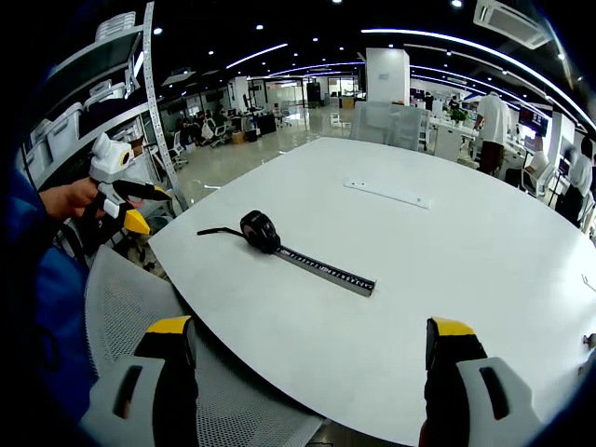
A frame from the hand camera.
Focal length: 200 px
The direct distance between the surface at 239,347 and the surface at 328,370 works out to 0.148 meters.
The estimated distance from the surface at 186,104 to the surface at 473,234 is 7.415 meters.
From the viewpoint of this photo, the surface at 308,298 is 0.343 meters away.
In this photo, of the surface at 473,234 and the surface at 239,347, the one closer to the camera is the surface at 239,347.
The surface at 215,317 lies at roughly 0.318 meters from the camera.
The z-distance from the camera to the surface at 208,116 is 4.618 meters.
